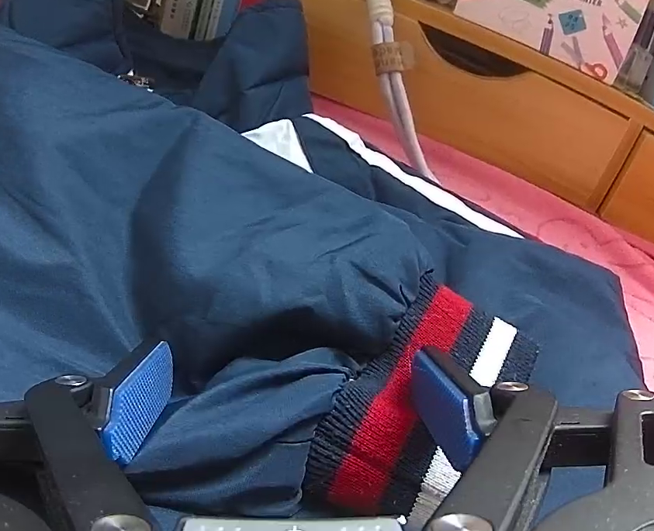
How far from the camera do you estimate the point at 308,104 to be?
0.276 m

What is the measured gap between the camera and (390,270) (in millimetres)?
179

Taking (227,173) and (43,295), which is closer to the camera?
(43,295)

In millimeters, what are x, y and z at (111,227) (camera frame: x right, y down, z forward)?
(-69, -12, 176)

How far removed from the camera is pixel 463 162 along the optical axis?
346 mm

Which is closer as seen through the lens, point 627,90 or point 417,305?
point 417,305

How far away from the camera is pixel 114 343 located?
152 mm

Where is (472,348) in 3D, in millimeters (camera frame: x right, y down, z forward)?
(43, 25, 167)

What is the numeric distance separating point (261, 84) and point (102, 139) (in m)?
0.091

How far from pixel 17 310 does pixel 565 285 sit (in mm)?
202

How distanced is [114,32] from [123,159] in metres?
0.124

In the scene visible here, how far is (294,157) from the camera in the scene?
24.9 centimetres

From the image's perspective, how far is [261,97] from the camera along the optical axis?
10.05 inches

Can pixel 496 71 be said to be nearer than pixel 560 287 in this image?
No

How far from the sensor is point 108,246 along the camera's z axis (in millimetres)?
170

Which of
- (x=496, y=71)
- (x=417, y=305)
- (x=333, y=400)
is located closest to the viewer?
(x=333, y=400)

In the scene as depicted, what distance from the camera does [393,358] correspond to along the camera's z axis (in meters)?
0.159

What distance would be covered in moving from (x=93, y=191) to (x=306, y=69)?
0.146 metres

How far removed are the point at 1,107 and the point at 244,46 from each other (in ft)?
0.391

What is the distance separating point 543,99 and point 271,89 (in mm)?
178

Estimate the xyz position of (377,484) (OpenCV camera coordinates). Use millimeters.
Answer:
(13, 54, 136)

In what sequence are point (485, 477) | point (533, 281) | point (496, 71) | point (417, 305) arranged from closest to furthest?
point (485, 477), point (417, 305), point (533, 281), point (496, 71)

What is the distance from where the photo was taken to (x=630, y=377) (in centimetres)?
18.7
